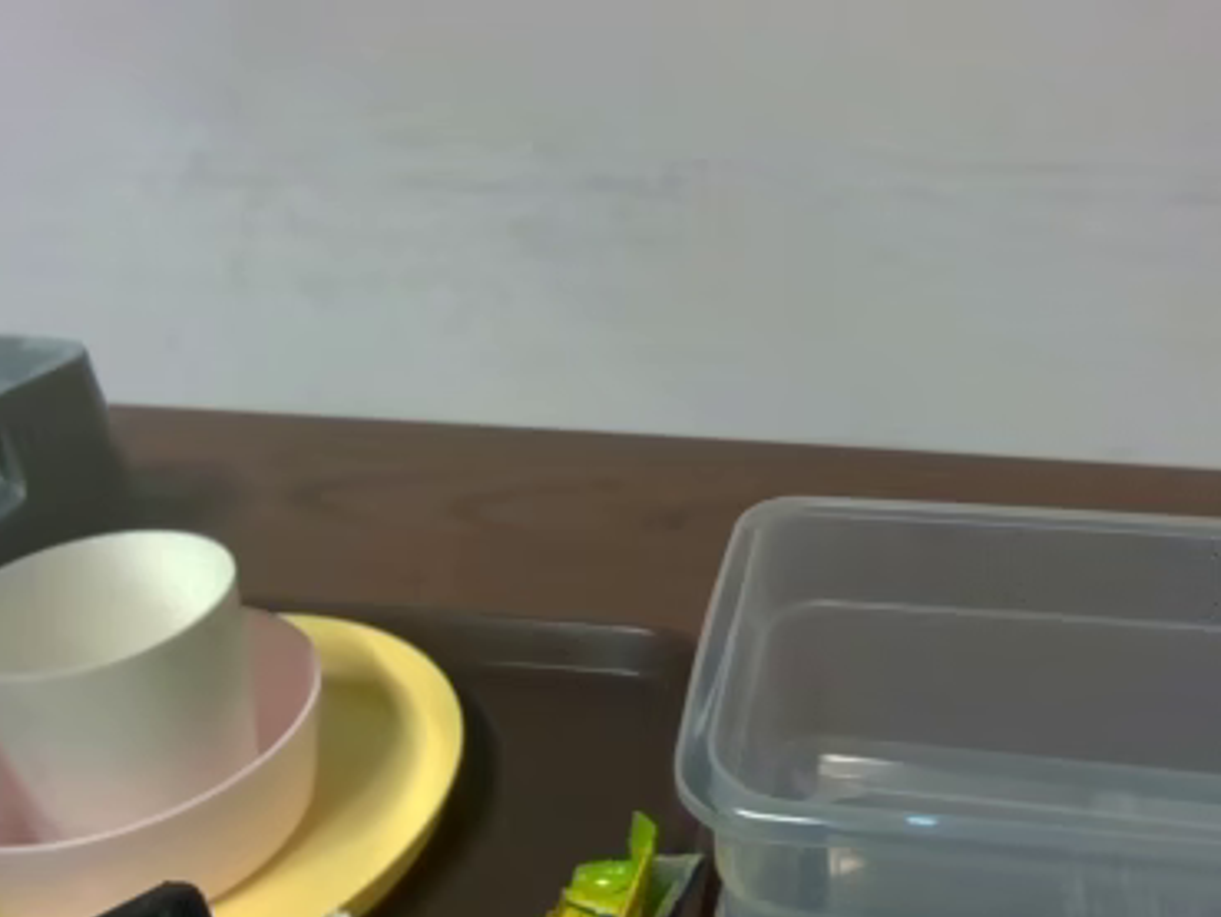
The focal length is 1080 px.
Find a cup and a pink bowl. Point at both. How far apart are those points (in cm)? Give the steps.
Cup: at (160, 739), depth ≈ 28.4 cm
Pink bowl: at (41, 878), depth ≈ 28.4 cm
Gap in the image plane ≈ 5.0 cm
Depth gap = 28.4 − 28.4 = 0.0 cm
Distance = √(gap in the image plane² + depth gap²) = √(5.0² + 0.0²) = 5.0 cm
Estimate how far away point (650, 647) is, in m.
0.43
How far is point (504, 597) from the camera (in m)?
0.48
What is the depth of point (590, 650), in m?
0.43
